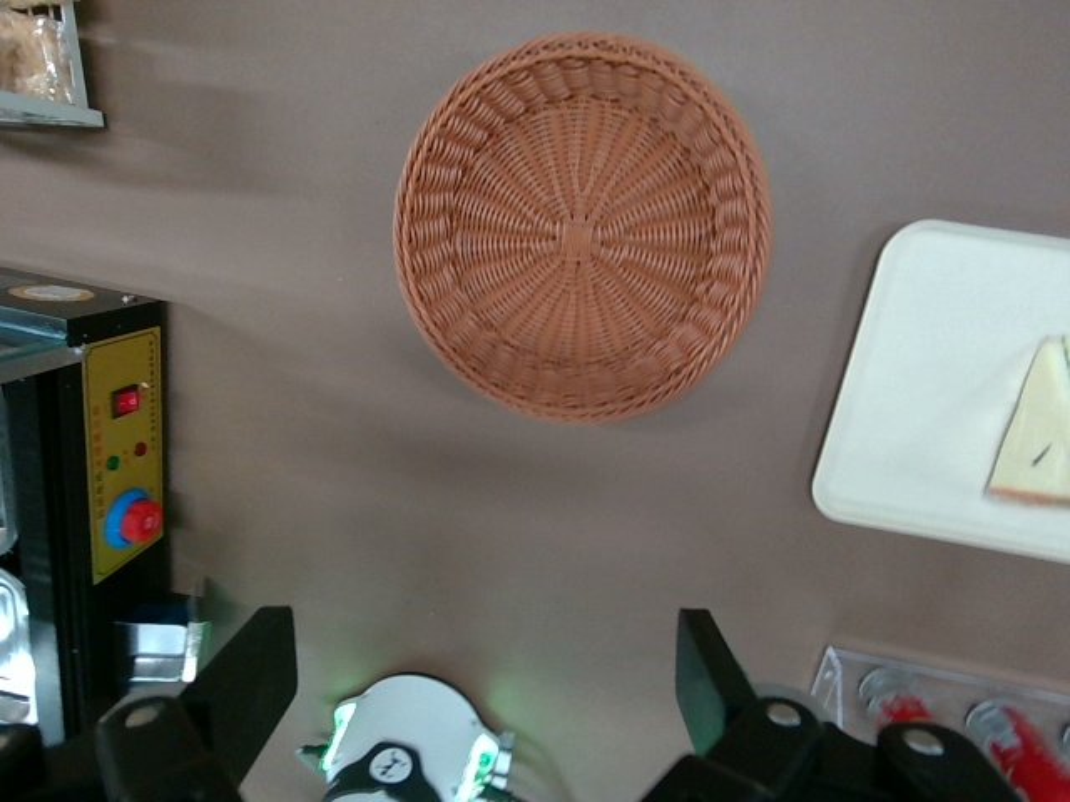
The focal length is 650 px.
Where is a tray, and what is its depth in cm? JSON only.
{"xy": [937, 385], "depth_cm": 55.2}
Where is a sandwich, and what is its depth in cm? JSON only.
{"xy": [1037, 426], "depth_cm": 55.1}
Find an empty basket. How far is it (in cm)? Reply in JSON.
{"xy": [582, 224], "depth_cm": 53.7}
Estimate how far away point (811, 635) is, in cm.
64.0
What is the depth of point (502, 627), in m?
0.68
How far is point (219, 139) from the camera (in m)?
0.57
